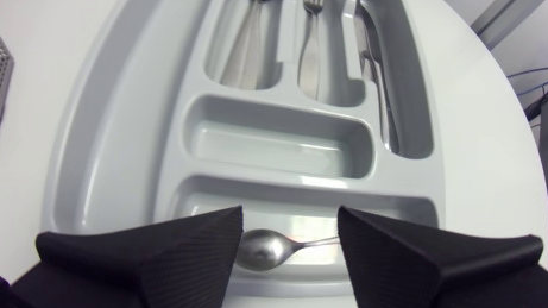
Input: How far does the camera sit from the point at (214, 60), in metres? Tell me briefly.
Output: The point at (214, 60) is at a depth of 0.219 metres.
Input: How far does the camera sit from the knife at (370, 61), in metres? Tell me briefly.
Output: The knife at (370, 61) is at a depth of 0.261 metres.
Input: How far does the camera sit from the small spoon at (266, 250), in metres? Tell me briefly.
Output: The small spoon at (266, 250) is at a depth of 0.170 metres.
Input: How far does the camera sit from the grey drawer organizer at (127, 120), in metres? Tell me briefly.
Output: The grey drawer organizer at (127, 120) is at a depth of 0.192 metres.
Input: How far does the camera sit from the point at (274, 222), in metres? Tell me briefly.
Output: The point at (274, 222) is at a depth of 0.179 metres.
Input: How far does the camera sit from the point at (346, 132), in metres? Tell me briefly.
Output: The point at (346, 132) is at a depth of 0.193 metres.
